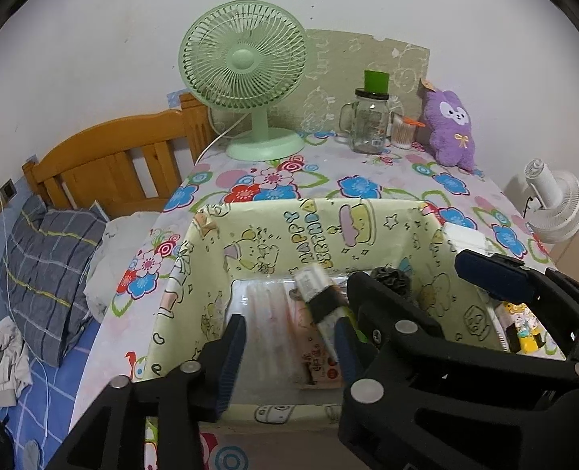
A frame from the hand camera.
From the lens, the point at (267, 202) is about 189 millimeters away.
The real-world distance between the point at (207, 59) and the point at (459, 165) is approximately 581 millimeters.
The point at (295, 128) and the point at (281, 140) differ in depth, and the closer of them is the point at (281, 140).
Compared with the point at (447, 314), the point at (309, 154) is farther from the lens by 352 millimeters.
